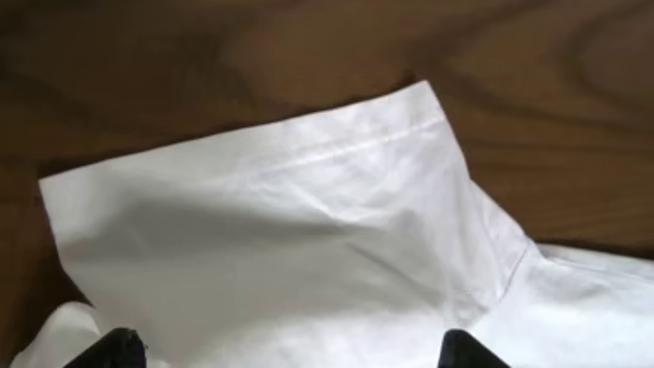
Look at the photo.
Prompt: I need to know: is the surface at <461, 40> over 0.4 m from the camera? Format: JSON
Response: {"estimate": false}

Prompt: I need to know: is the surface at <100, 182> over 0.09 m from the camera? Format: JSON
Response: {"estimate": true}

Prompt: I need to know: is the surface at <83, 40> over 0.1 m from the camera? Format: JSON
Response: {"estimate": true}

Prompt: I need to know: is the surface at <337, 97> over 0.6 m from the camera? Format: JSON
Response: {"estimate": false}

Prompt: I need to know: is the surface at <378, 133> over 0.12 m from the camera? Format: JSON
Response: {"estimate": true}

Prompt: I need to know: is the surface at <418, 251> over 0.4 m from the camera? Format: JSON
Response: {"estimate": false}

